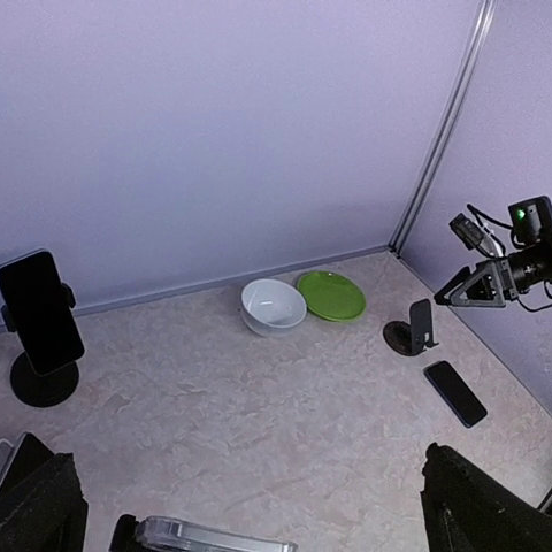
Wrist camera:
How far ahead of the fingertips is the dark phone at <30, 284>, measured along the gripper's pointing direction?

The dark phone at <30, 284>: 300 mm.

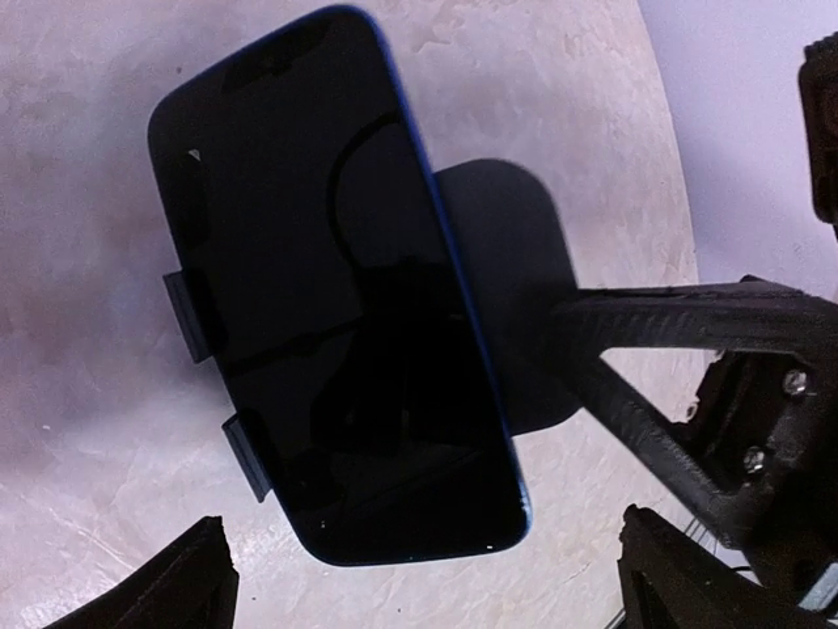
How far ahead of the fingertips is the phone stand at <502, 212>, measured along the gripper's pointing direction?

The phone stand at <502, 212>: 38 mm.

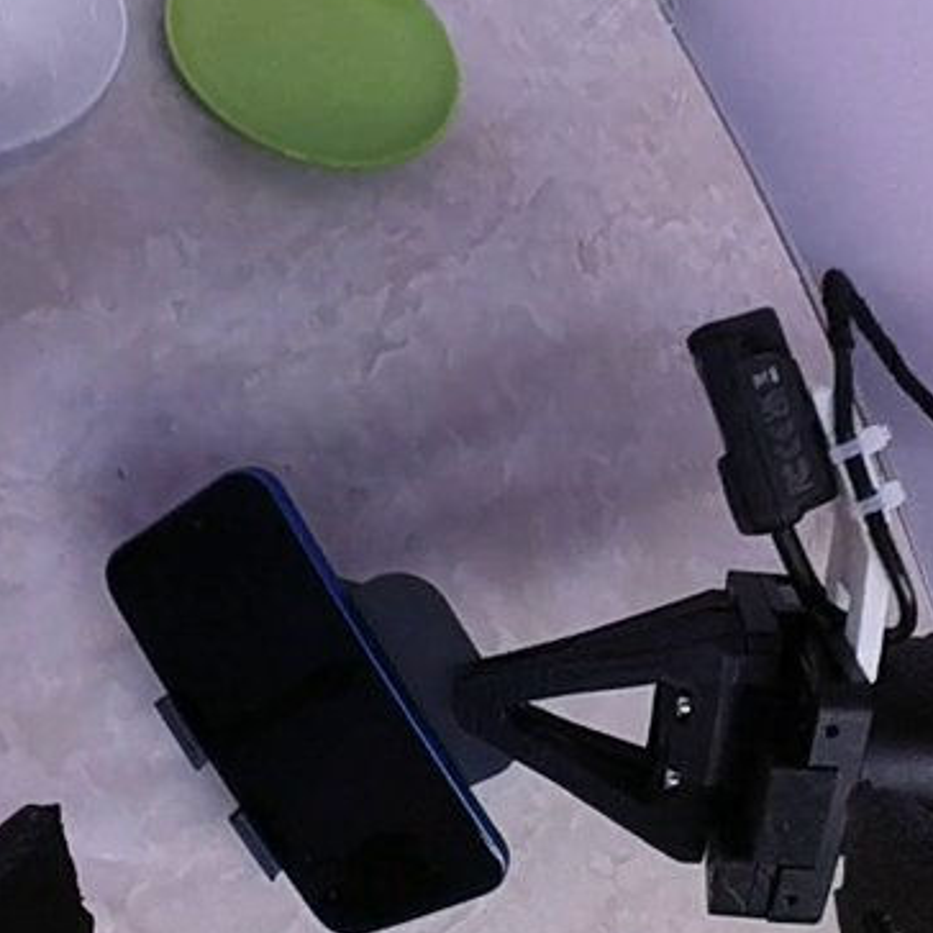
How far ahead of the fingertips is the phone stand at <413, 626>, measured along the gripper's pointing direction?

The phone stand at <413, 626>: 134 mm.

